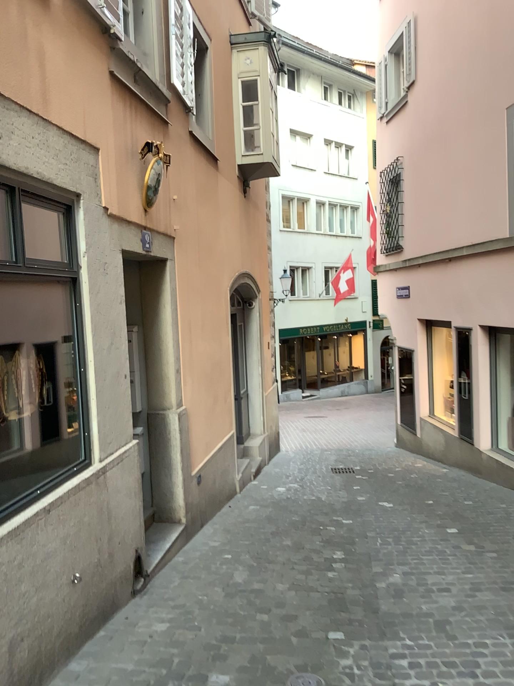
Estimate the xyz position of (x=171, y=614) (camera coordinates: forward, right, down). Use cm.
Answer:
(373, -56, 177)

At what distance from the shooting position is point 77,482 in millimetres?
3203

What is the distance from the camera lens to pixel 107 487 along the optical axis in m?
3.64

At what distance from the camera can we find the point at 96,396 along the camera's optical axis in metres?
3.65

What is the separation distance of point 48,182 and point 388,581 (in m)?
3.50

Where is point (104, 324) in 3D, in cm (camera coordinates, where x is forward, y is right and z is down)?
(378, -101, -11)

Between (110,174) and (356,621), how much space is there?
10.8ft

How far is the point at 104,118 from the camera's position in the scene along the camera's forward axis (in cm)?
381

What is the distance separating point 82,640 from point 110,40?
3806mm

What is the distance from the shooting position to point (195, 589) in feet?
13.5

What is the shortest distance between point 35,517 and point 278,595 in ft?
6.41

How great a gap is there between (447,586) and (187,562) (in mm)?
2011

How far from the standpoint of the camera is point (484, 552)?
4.71m

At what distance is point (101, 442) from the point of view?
3678 millimetres

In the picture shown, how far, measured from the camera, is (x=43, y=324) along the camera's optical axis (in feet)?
10.9

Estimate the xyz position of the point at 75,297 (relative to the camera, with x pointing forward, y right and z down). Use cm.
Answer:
(354, -113, -27)

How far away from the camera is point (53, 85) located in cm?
317
